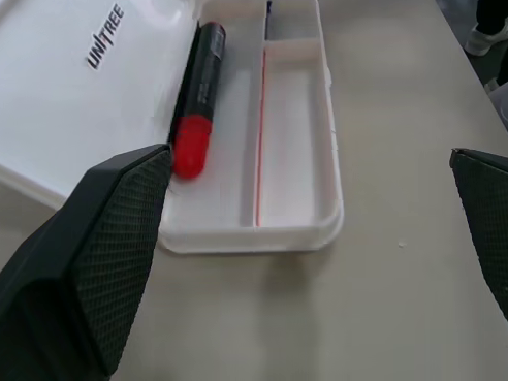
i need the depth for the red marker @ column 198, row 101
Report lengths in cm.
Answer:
21.1 cm
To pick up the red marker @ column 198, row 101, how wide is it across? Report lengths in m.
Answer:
0.015 m
